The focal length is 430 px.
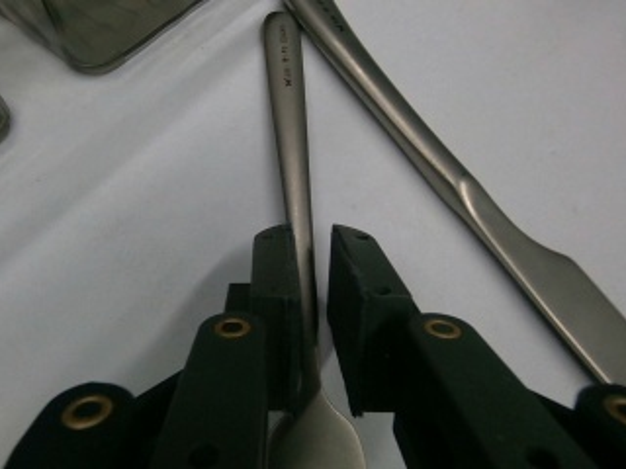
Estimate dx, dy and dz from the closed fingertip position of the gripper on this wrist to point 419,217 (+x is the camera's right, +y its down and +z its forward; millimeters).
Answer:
(32, -12, 16)

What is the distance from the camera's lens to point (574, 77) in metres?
0.17

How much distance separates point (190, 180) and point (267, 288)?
0.06 m

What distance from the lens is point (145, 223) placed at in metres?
0.12

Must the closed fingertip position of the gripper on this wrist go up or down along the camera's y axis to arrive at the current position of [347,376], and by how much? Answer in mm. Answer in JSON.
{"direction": "down", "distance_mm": 20}

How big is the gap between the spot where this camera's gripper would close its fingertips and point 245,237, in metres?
0.02

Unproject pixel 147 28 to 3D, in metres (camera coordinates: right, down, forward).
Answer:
(-0.056, -0.070, 0.138)

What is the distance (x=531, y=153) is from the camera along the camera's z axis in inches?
5.77

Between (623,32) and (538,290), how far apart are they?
0.13 metres

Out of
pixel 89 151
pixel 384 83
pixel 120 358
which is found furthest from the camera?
pixel 384 83

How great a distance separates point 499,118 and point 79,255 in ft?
0.46

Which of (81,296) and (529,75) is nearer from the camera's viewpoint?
(81,296)

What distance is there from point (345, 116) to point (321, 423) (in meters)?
0.10

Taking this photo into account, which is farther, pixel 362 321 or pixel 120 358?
pixel 120 358

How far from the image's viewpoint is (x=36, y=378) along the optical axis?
96mm

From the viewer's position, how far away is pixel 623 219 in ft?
0.46

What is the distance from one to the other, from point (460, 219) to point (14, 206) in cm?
12.9

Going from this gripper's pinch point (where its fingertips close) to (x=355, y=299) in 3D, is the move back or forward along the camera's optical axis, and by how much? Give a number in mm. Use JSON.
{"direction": "back", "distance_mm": 35}

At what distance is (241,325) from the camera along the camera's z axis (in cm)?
6.9

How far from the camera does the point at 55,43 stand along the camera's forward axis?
126 millimetres

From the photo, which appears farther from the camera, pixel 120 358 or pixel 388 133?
pixel 388 133

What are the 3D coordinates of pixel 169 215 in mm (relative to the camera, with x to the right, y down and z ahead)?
(-41, -5, 118)

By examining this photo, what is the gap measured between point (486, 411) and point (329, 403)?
41 mm

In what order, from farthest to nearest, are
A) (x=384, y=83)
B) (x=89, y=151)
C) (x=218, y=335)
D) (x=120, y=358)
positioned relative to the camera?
(x=384, y=83) > (x=89, y=151) > (x=120, y=358) > (x=218, y=335)

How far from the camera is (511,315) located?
0.12m

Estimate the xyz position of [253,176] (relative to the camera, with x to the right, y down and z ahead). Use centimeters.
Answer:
(-1.8, -1.7, 12.7)

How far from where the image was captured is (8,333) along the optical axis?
3.88 inches
